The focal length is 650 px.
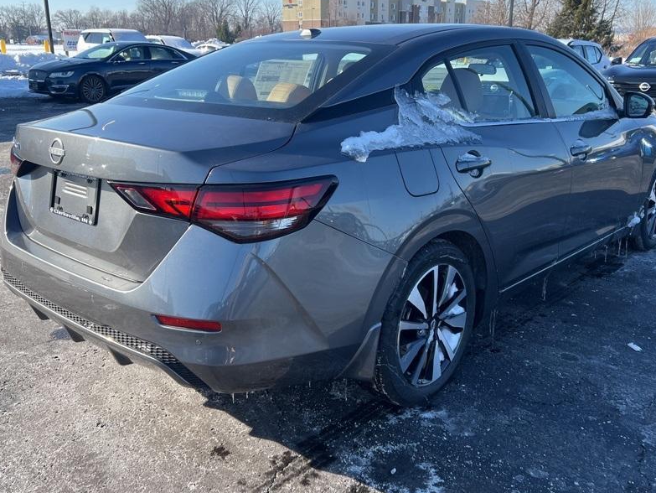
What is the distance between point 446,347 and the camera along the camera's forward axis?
3168mm

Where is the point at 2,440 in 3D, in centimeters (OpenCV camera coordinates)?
(-139, 83, 285)

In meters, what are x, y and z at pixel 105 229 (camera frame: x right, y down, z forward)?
(-0.85, -0.07, 2.52)

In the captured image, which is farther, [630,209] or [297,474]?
[630,209]

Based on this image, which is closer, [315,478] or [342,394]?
[315,478]

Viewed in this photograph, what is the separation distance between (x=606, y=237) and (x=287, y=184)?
121 inches

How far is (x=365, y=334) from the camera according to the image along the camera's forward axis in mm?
2627

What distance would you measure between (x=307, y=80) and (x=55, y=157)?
112 cm

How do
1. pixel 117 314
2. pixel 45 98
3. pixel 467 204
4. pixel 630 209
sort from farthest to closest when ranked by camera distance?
pixel 45 98 > pixel 630 209 > pixel 467 204 > pixel 117 314

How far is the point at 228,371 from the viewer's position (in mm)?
2352

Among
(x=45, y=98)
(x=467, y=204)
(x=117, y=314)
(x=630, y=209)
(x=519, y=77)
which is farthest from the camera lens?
(x=45, y=98)

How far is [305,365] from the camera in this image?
2494mm

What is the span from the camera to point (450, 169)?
2886 millimetres

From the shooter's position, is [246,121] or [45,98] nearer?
[246,121]

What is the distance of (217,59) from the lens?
3.61 m

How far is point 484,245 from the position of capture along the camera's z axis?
3172 millimetres

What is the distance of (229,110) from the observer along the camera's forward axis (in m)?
2.79

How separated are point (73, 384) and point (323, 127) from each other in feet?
6.10

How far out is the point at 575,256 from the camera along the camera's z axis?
4.16 m

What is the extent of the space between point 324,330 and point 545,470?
108 centimetres

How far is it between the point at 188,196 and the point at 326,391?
139 centimetres

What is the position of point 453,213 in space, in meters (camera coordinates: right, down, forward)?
(0.56, -0.15, 2.88)

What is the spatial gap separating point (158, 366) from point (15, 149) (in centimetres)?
134
